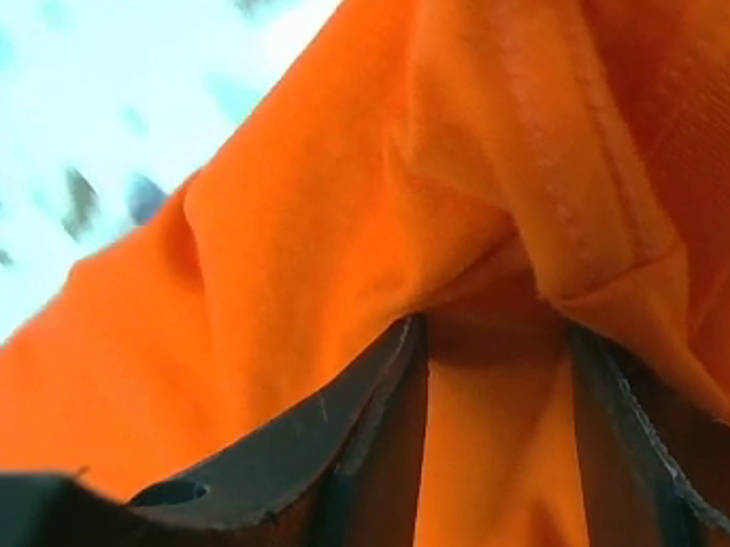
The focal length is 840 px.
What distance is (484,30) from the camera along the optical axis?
0.361 ft

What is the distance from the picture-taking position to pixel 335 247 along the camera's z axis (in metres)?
0.154

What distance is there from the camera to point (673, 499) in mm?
71

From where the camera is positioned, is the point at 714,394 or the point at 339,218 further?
the point at 339,218

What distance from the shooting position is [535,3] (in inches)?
4.29

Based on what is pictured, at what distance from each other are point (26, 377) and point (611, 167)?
180 mm

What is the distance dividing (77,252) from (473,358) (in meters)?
0.113

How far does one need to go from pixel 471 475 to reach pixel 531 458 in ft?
0.038

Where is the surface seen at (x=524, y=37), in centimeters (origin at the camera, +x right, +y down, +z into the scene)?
(2.1, -3.2, 10.9)

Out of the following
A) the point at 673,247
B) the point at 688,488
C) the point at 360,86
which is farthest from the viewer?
the point at 360,86

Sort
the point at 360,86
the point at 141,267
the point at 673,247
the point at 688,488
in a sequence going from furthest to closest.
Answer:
1. the point at 141,267
2. the point at 360,86
3. the point at 673,247
4. the point at 688,488

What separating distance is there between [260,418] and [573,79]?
0.102 meters

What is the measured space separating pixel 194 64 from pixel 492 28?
0.079 meters

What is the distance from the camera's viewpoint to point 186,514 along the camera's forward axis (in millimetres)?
71

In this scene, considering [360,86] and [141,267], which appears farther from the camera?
[141,267]

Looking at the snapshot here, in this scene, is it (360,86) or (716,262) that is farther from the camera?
(360,86)

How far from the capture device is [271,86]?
164mm

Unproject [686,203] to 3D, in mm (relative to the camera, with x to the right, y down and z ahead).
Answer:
(46, -10, 116)

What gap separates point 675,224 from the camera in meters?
0.118

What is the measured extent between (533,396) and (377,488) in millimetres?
59

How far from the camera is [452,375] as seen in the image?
148 millimetres

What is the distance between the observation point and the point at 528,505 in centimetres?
15.4

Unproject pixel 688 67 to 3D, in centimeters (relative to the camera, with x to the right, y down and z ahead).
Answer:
(4.4, -2.8, 10.9)
